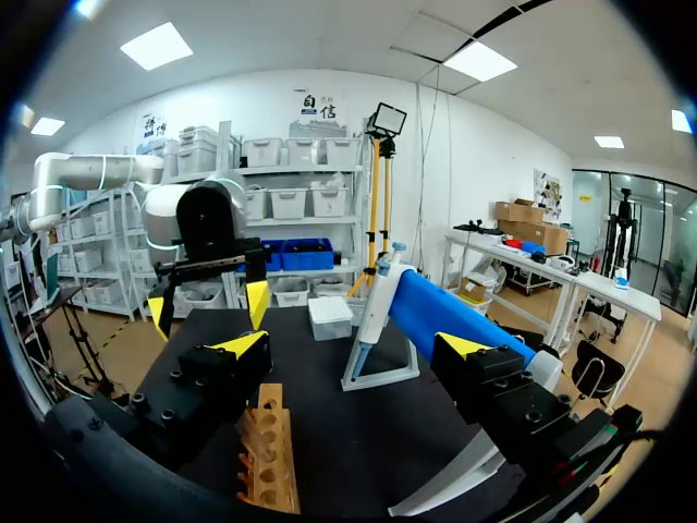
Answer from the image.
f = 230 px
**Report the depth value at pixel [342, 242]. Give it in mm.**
Around 2444 mm

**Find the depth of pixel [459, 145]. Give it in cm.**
Around 251.4 cm

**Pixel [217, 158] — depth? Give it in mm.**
Around 1500 mm

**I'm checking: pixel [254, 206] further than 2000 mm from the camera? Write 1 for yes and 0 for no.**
0

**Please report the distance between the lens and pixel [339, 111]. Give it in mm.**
Around 2106 mm

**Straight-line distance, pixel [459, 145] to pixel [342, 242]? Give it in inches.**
Around 77.4 in

